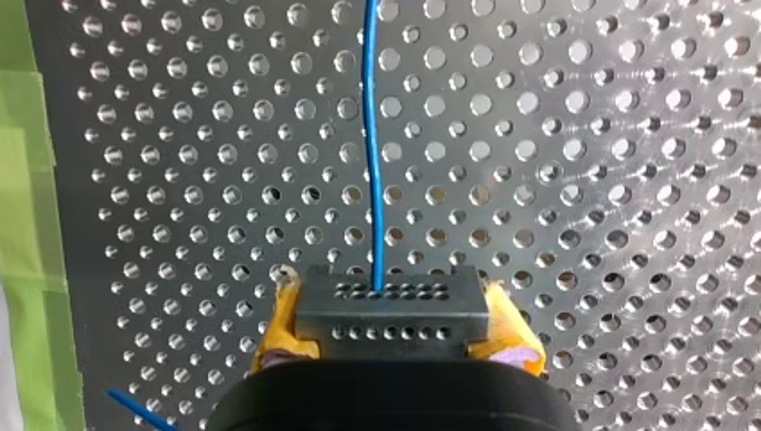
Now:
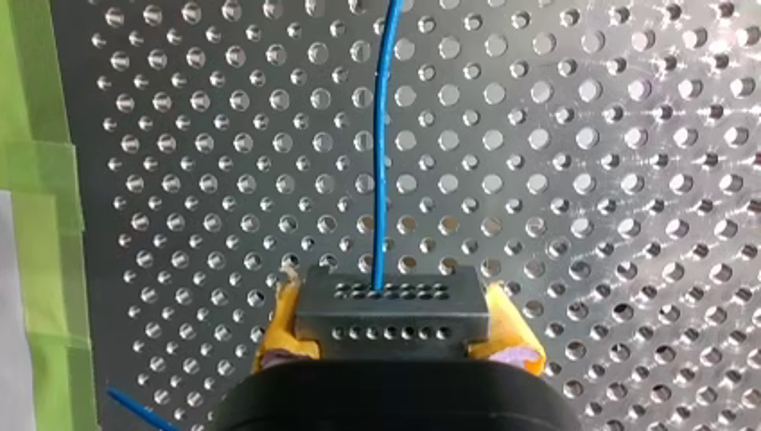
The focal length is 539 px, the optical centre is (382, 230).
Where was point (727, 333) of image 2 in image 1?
[718, 301]
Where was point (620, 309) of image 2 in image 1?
[610, 279]
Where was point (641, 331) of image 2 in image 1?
[632, 300]
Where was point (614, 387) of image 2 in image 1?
[604, 357]
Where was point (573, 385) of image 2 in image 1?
[562, 355]
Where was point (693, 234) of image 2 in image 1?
[687, 200]
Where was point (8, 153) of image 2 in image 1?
out of view
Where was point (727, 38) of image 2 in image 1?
out of view
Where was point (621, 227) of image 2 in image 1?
[614, 191]
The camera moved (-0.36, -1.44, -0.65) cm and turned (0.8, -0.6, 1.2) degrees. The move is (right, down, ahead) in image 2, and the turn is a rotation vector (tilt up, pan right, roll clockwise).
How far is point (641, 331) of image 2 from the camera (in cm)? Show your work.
Match in image 1: (632, 300)
Lens distortion: small
Corrected for the turn = (632, 300) rotated by (-0.8, 0.6, -1.2) degrees = (641, 303)
Disparity in y = 303 - 331 = -28 px
Pixels from centre = 303 - 230 = 73 px
Depth = (focal length * move down - pixels from centre * move ahead) / disparity = (539 * (-1.44) - 73 * (-0.65)) / (-28) = (-776.16 - (-47.45)) / (-28) = -728.71 / (-28) = 26.0 cm
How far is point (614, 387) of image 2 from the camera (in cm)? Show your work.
Match in image 1: (604, 357)
Lens distortion: small
Corrected for the turn = (604, 357) rotated by (-0.8, 0.6, -1.2) degrees = (614, 361)
Disparity in y = 361 - 387 = -26 px
Pixels from centre = 361 - 230 = 131 px
Depth = (focal length * move down - pixels from centre * move ahead) / disparity = (539 * (-1.44) - 131 * (-0.65)) / (-26) = (-776.16 - (-85.15)) / (-26) = -691.01 / (-26) = 26.6 cm
